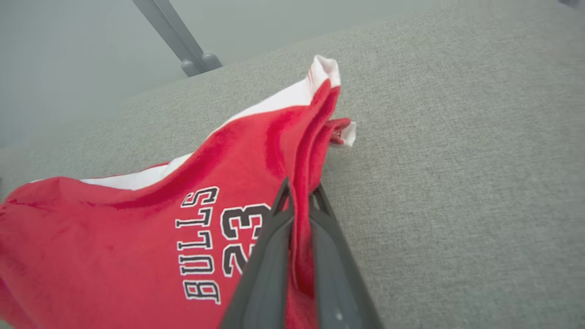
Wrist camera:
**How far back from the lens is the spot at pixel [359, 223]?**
14.8 cm

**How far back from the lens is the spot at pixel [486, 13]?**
22.4 cm

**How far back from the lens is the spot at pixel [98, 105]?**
72.6 cm

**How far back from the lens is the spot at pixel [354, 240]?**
14.3 cm

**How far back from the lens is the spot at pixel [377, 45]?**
23.6 cm

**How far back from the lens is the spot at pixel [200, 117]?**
25.1 cm

